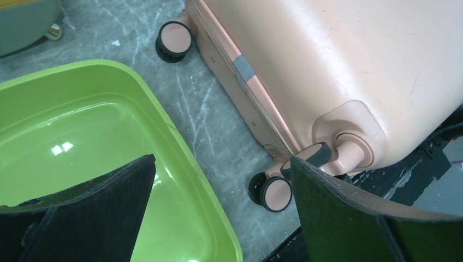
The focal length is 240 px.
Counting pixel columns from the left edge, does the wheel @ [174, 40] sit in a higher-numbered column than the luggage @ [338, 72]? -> no
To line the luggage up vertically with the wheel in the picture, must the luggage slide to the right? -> no
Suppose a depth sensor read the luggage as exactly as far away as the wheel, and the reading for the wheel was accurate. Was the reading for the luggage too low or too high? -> too high
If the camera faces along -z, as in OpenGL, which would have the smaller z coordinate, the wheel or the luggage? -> the wheel
